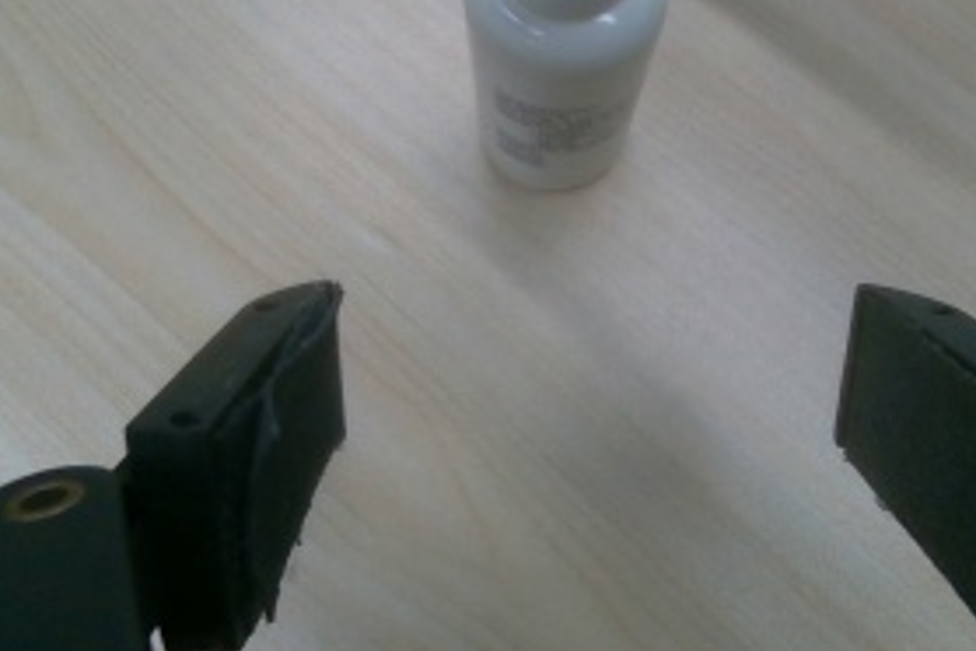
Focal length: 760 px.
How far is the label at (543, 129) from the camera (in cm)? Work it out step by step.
Physical size ≈ 2.0 cm
Opposite edges: (499, 126), (614, 136)
Apparent size = √((614 − 499)² + (136 − 126)²) = 115 px
Distance = focal length × physical size ÷ apparent size = 760 × 2.0 ÷ 115 = 13.2 cm
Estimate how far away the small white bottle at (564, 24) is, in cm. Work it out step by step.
Physical size ≈ 2.8 cm
Opposite edges: (470, 24), (659, 24)
Apparent size = 659 − 470 = 189 px
Distance = focal length × physical size ÷ apparent size = 760 × 2.8 ÷ 189 = 11.3 cm
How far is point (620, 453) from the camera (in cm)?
14.5
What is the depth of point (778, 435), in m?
0.145
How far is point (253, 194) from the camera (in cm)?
15.7
